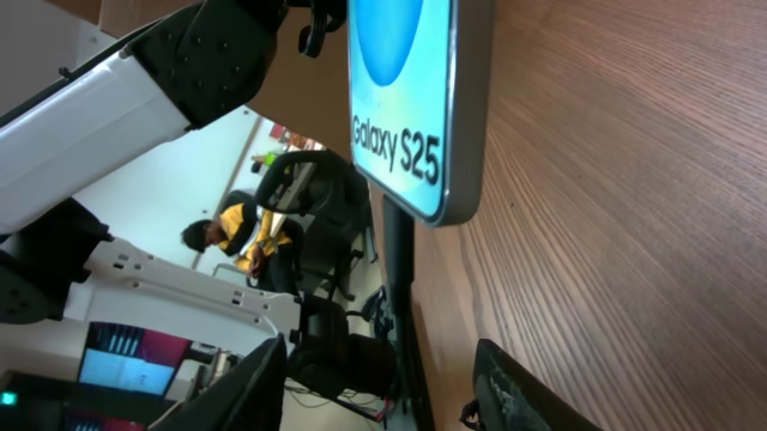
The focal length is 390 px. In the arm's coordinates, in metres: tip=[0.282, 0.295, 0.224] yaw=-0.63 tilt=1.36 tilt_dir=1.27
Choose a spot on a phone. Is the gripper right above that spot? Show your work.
Phone: at (420, 40)
Going straight down, the gripper lands: below the picture
Gap right in the picture ≈ 0.057 m
Gap up in the picture ≈ 0.030 m
Picture right, in the arm's axes = (cos(yaw), sin(yaw)) = (cos(-0.63), sin(-0.63)) = (0.808, -0.589)
Picture up, in the arm's axes = (-sin(yaw), cos(yaw)) = (0.589, 0.808)
Move = gap right × picture right + gap up × picture up = 0.057 × (0.808, -0.589) + 0.030 × (0.589, 0.808) = (0.064, -0.009) m
New position = tip + move = (0.282, 0.295) + (0.064, -0.009) = (0.346, 0.286) m
Length of the move = √(0.064² + (-0.009)²) = 0.065 m
Lined up (within 0.02 m)? 0.065 ≥ 0.02, so no
